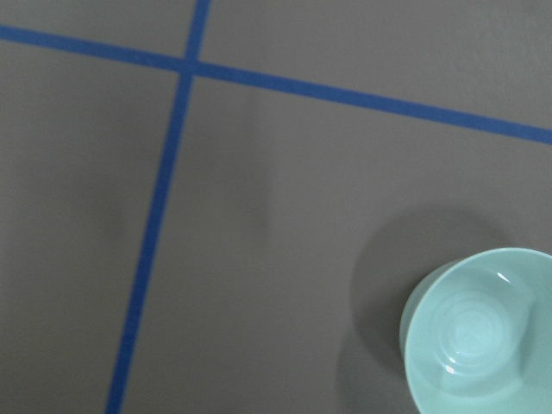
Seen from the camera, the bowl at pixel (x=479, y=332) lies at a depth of 25.7 cm.
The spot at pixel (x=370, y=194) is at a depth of 26.5 cm.
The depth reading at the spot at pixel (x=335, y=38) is 26.7 cm.
